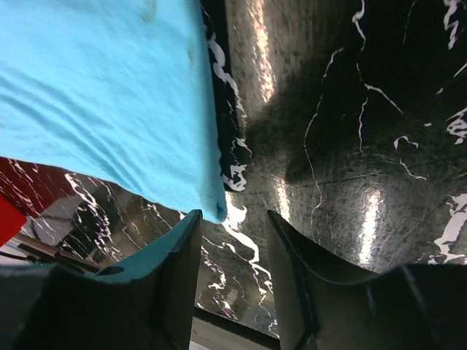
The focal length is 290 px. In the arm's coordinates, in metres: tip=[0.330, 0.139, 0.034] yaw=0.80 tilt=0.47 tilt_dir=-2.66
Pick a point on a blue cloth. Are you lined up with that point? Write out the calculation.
Blue cloth: pixel (107, 98)
Spot straight below the gripper: (251, 186)
Offset right in the image ≈ -0.072 m
Offset up in the image ≈ 0.048 m
Image right, in the arm's axes = (cos(yaw), sin(yaw)) = (cos(0.80), sin(0.80)) = (0.697, 0.717)
Image up, in the arm's axes = (-sin(yaw), cos(yaw)) = (-0.717, 0.697)
Move = offset right × image right + offset up × image up = -0.072 × (0.697, 0.717) + 0.048 × (-0.717, 0.697) = (-0.085, -0.018) m
Goal = tip + move = (0.330, 0.139) + (-0.085, -0.018) = (0.245, 0.121) m
Length of the move = √((-0.085)² + (-0.018)²) = 0.087 m
Lined up (within 0.02 m)? 0.087 ≥ 0.02, so no
